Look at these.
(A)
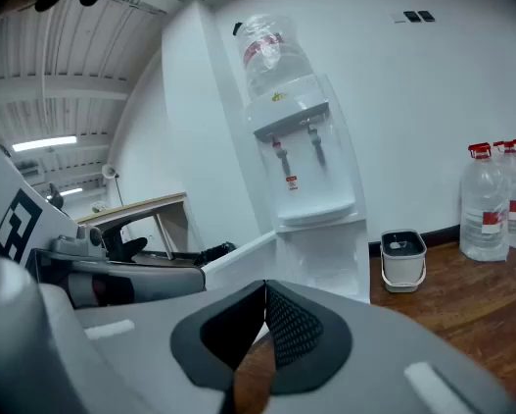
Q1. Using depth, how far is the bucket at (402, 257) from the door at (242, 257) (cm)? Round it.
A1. roughly 54 cm

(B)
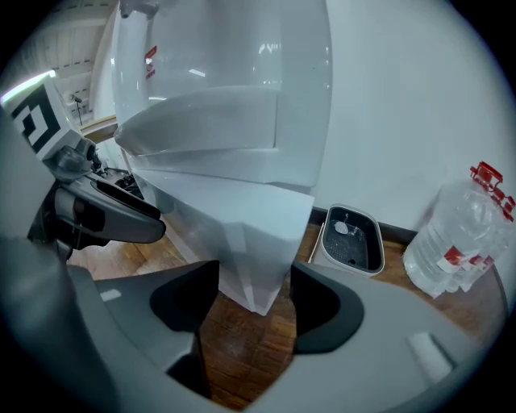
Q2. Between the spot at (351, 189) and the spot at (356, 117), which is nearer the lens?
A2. the spot at (356, 117)

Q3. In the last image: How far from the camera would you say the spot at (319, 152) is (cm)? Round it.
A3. roughly 6 cm

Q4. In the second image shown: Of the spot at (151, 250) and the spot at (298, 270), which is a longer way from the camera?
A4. the spot at (151, 250)

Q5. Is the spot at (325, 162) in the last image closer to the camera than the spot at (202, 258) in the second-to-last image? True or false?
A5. true

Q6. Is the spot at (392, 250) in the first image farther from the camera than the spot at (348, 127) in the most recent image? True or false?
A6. true

